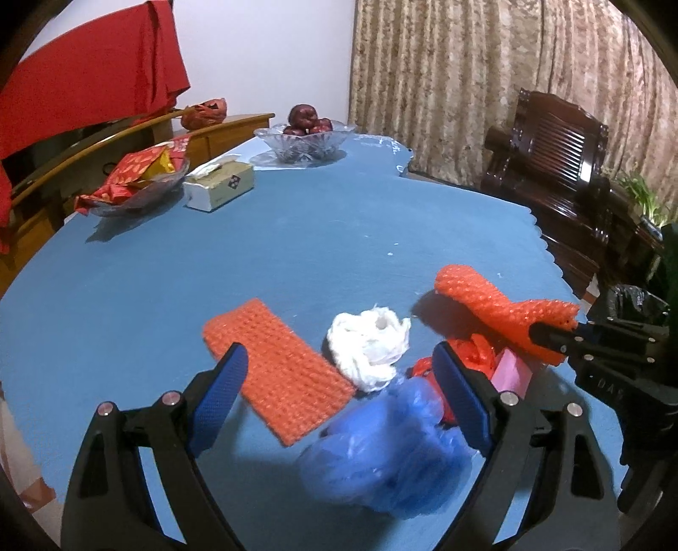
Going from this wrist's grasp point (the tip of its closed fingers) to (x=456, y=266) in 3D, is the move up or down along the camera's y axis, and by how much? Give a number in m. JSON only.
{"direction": "up", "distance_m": 0.045}

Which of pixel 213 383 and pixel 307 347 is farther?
pixel 307 347

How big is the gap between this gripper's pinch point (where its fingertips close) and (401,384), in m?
0.051

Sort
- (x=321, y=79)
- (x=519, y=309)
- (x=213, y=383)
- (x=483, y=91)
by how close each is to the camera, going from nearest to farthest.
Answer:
(x=213, y=383) < (x=519, y=309) < (x=483, y=91) < (x=321, y=79)

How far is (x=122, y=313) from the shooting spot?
227 mm

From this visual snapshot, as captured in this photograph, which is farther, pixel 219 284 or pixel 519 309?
pixel 219 284

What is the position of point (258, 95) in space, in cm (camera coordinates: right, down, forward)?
(-58.6, -129.8, 145.1)

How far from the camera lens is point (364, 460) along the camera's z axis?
0.369 feet

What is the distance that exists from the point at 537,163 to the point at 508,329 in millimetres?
1744

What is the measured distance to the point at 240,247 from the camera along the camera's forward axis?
323mm

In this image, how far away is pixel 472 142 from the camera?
5.561ft

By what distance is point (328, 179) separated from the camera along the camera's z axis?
0.499 m

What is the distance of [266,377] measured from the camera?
0.177 m

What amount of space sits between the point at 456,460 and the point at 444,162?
228.3 centimetres

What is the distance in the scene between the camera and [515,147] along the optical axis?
1.269 metres

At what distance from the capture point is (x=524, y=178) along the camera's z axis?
1292 mm

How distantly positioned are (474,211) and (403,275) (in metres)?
0.239

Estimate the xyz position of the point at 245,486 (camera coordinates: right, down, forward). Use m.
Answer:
(-0.063, 0.137, 0.122)

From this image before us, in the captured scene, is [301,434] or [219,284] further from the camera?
[219,284]

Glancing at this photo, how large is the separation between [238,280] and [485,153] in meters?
2.127

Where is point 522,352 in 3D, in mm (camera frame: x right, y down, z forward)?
(162, 66, 186)

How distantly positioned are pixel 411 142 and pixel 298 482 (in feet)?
7.832

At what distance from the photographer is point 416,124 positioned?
1.889 meters

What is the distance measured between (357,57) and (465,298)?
2.630 meters

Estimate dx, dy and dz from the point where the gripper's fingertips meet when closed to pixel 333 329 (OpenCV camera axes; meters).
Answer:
(-0.006, 0.004, 0.069)

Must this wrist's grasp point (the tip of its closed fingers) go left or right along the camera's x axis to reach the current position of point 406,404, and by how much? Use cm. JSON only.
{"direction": "right", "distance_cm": 3.8}

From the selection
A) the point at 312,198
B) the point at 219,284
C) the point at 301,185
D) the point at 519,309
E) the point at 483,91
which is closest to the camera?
the point at 519,309
